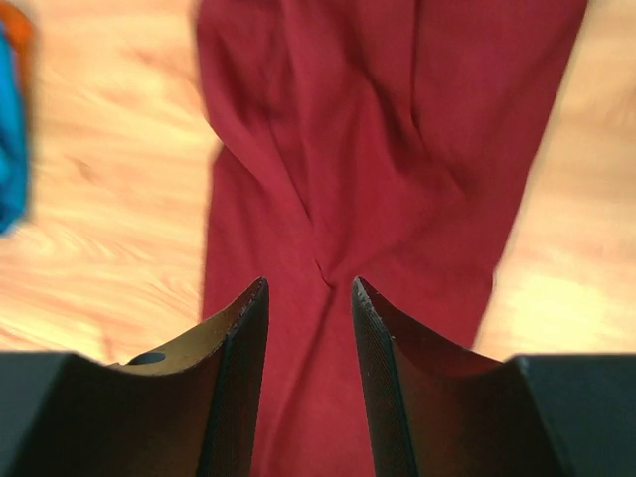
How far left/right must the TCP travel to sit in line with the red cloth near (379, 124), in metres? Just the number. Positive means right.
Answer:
+0.043
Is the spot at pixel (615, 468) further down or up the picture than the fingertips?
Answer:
down
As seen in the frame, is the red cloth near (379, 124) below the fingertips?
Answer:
no
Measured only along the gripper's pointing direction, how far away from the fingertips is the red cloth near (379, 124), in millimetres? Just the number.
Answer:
132
